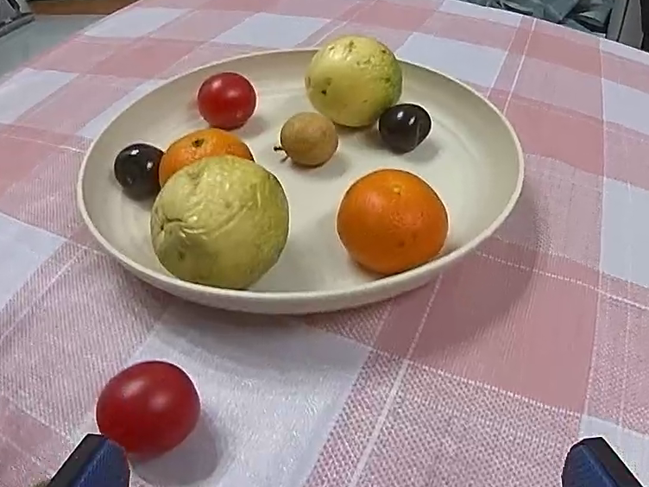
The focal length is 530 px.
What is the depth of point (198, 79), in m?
0.273
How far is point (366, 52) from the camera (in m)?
0.236
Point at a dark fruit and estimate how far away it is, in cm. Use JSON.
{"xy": [405, 123], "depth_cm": 24.2}
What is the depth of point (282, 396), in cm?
16.8
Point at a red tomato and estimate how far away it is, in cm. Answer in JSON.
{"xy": [146, 407], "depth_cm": 13.6}
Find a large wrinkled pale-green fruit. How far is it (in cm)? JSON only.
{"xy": [217, 224], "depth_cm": 15.7}
